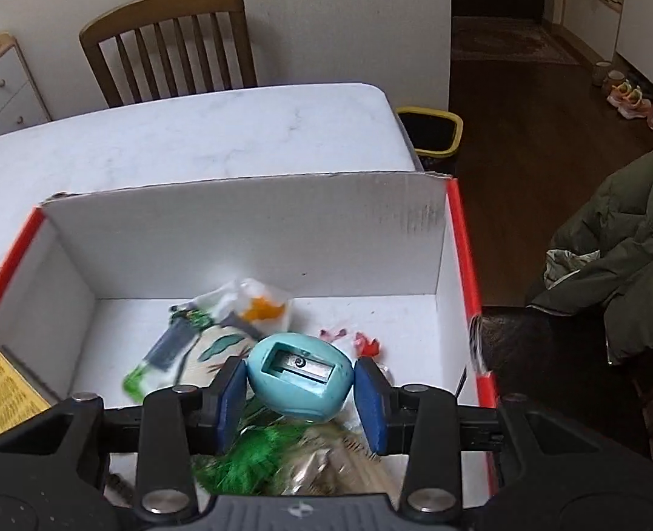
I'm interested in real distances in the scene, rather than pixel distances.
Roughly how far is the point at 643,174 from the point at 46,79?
5.019 ft

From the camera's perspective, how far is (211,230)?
0.286 m

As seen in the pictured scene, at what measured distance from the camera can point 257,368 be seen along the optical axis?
0.135 metres

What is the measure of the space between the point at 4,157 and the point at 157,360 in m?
0.539

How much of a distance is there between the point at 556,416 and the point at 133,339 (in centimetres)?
30.7

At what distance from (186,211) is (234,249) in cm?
4.2

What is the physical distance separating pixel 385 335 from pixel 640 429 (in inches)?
19.88

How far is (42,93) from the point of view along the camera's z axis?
3.876ft

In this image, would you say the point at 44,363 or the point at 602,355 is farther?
the point at 602,355

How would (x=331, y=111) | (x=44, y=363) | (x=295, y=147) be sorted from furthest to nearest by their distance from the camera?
(x=331, y=111) → (x=295, y=147) → (x=44, y=363)

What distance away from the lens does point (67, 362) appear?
295 mm

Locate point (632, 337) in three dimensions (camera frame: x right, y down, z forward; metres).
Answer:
(0.403, 0.094, 0.493)

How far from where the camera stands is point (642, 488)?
0.169 ft

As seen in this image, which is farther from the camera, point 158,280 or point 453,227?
point 158,280

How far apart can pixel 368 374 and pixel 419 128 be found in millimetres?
1302

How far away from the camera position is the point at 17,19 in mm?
973

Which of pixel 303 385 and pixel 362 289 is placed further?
pixel 362 289

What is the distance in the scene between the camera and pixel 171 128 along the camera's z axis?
518 mm

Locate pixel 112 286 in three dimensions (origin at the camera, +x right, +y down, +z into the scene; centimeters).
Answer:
(-17.1, 1.7, 33.4)

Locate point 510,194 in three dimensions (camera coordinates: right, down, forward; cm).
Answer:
(63.7, -24.2, 146.6)

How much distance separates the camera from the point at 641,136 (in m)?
1.646

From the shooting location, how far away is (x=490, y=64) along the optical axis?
6.901ft

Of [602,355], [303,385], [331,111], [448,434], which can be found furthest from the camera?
[602,355]
